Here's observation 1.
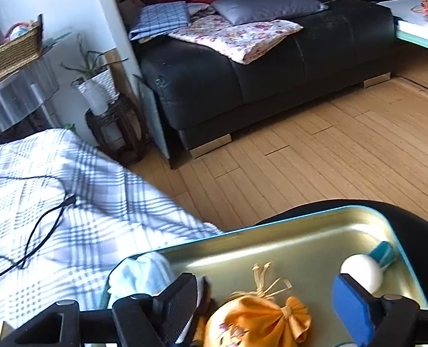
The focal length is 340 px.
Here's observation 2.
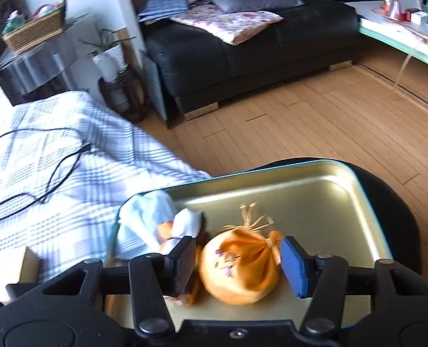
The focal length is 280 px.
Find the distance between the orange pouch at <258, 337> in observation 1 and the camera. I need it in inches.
9.3 inches, roughly.
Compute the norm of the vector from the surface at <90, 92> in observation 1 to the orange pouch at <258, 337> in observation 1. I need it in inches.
Close to 44.8 inches.
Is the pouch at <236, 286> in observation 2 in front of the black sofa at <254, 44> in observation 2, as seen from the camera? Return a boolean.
True
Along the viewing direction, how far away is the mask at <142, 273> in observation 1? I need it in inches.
About 13.1 inches.
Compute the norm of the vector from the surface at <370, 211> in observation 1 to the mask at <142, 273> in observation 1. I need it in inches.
Approximately 9.4 inches.
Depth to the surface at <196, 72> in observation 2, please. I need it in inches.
It's 41.8 inches away.
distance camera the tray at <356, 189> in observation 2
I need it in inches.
That's 11.9 inches.
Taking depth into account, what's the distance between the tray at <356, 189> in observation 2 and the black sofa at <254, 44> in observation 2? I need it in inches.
Approximately 36.6 inches.
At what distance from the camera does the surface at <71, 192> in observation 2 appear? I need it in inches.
About 16.9 inches from the camera.
